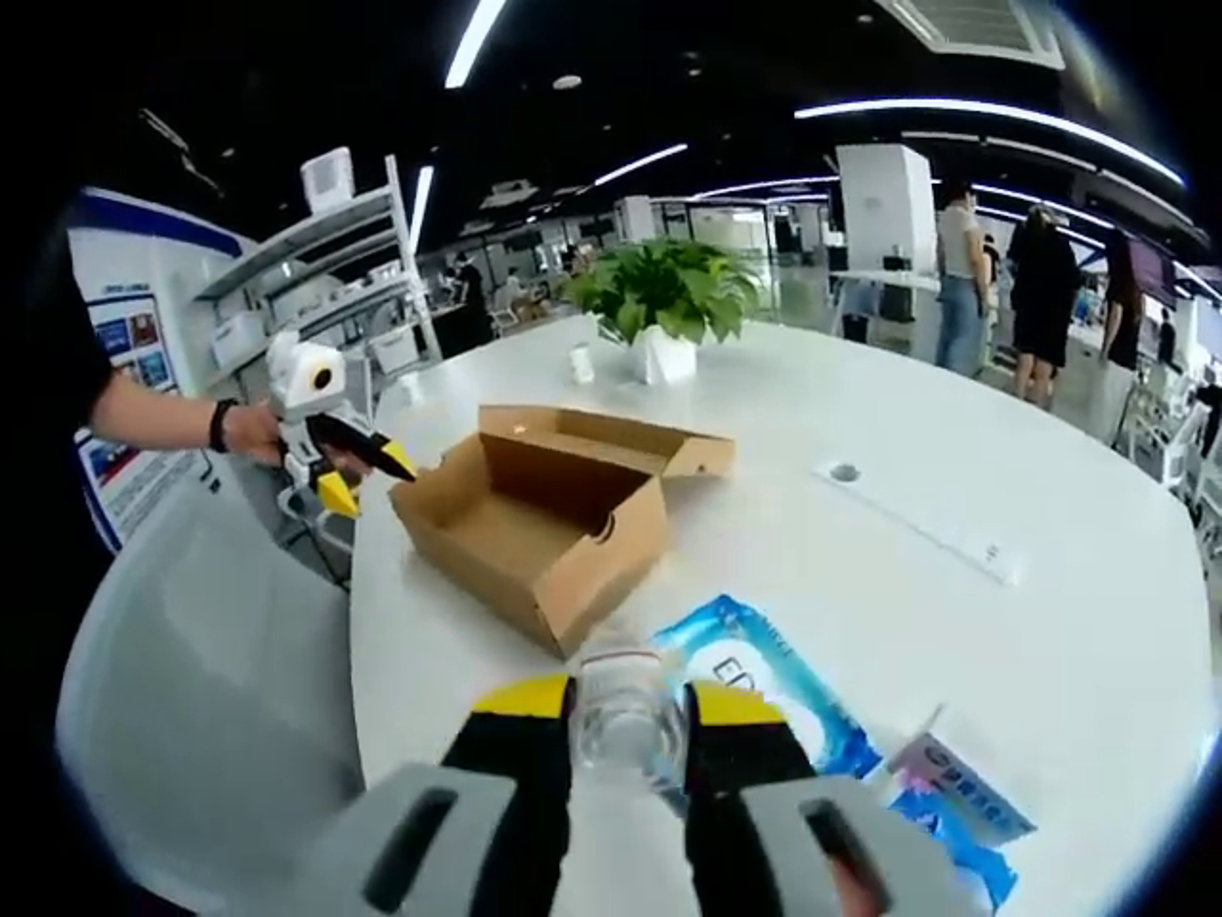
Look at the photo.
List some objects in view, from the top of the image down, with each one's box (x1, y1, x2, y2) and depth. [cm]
white metal shelf: [263, 227, 397, 300]; 235.2 cm
green potted plant: [565, 239, 758, 384]; 65.2 cm
white metal shelf: [284, 275, 409, 338]; 188.3 cm
gray chair: [489, 287, 519, 336]; 495.8 cm
small white bottle: [569, 344, 596, 384]; 86.4 cm
small white bottle: [395, 371, 424, 405]; 109.3 cm
open cardboard box: [391, 407, 735, 657]; 47.2 cm
blue plastic packet: [653, 594, 880, 778]; 26.0 cm

